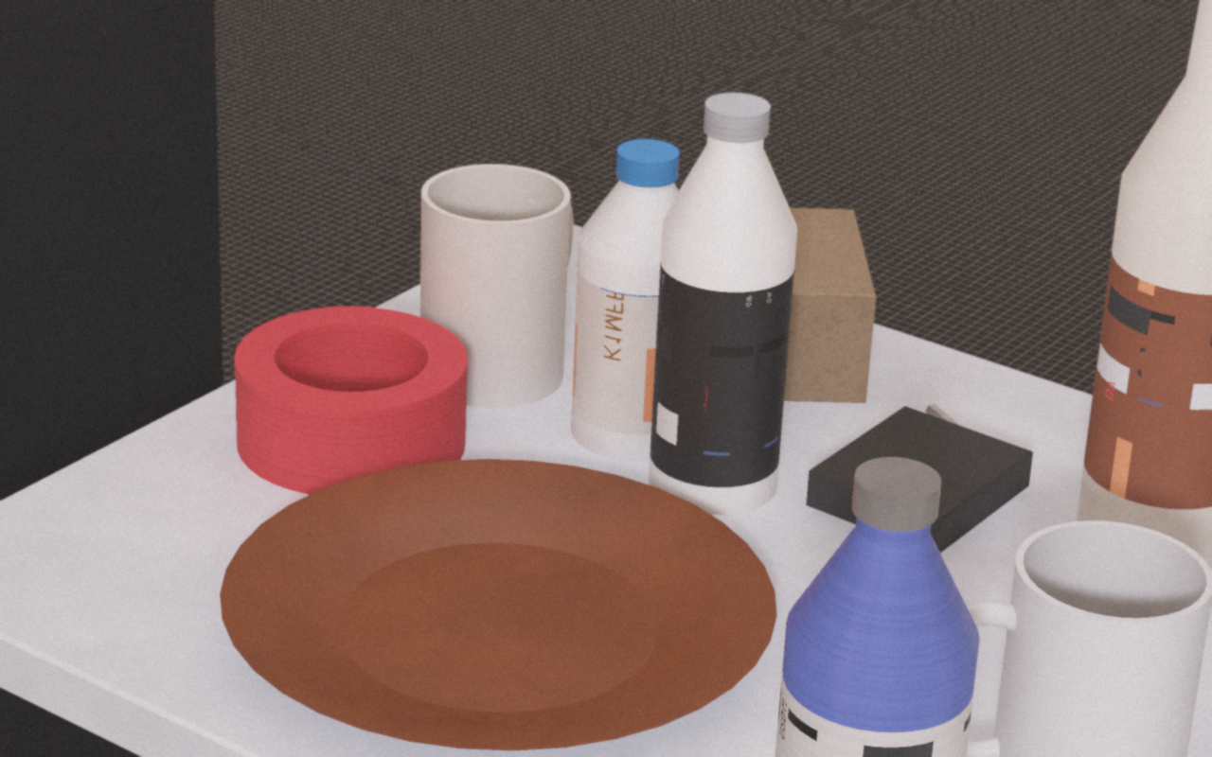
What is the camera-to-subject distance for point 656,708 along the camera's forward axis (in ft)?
3.920

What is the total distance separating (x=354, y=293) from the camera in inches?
121.36

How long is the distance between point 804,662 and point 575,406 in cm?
44.7

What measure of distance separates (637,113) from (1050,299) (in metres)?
0.680

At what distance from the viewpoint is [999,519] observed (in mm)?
1383

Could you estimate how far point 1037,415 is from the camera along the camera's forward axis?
1.482 metres

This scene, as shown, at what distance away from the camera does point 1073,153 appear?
3525 mm

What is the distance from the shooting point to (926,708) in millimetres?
994

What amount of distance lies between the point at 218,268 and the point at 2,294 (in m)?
0.197

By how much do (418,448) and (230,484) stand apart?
0.094m

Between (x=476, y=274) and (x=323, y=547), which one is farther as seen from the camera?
(x=476, y=274)

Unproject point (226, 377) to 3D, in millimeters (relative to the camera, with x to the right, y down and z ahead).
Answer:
(-386, -1, 2895)

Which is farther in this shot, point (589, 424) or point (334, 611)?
point (589, 424)

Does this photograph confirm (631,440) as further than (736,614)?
Yes

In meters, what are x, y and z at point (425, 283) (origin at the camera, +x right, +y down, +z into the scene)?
(-0.092, -0.049, 1.457)

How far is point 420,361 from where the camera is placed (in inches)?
56.12

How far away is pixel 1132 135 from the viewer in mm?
3587
